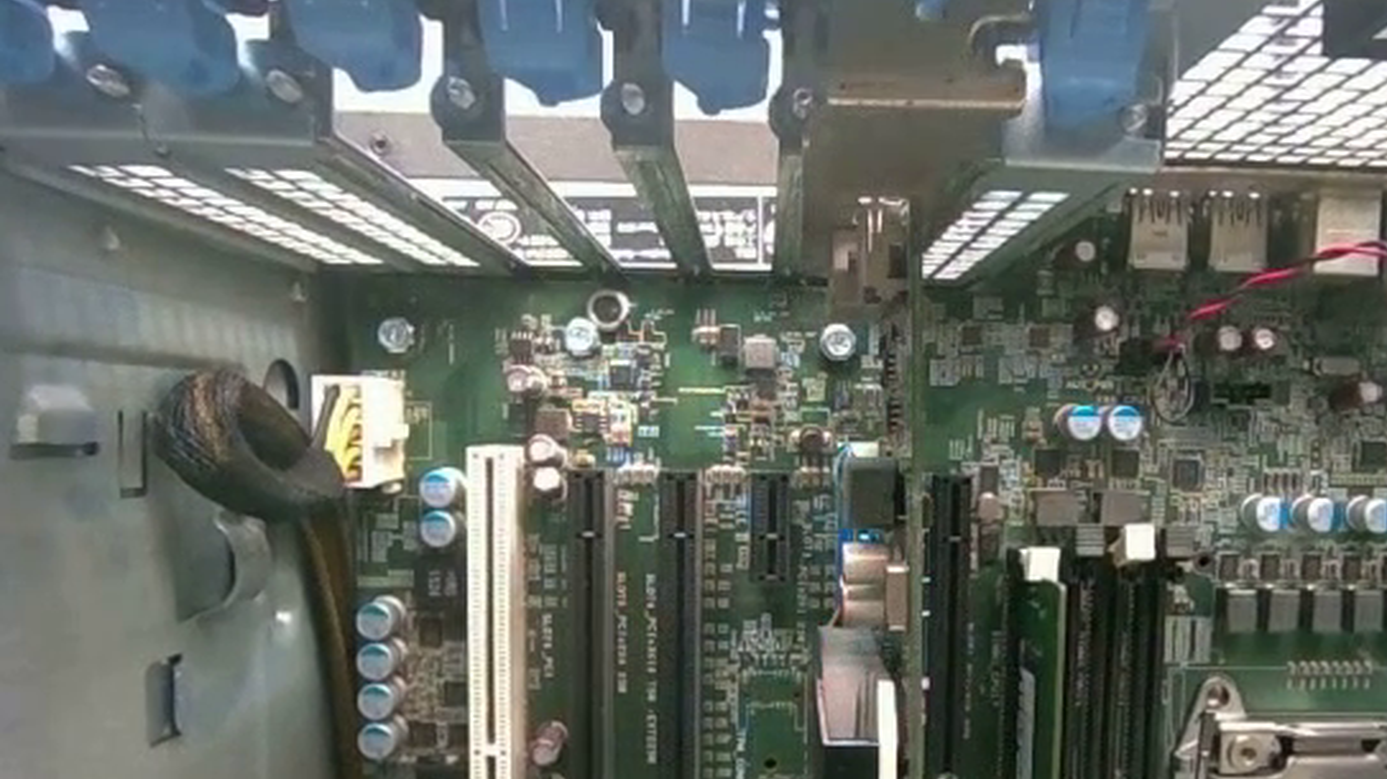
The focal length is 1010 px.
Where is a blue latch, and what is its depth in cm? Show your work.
Pixel: (550, 16)
Edge pixels: (484, 35), (593, 17)
Apparent size = sqrt((593 - 484)^2 + (35 - 17)^2) = 110 px
Actual size: about 1.2 cm
Distance = focal length * actual size / apparent size = 1010 * 1.2 / 110 = 11.0 cm
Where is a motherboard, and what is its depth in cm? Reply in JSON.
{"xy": [744, 644], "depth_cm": 23.5}
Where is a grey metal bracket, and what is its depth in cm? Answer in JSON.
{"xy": [882, 159], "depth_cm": 13.2}
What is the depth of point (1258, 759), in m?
0.238
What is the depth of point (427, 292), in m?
0.226
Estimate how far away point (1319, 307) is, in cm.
23.3
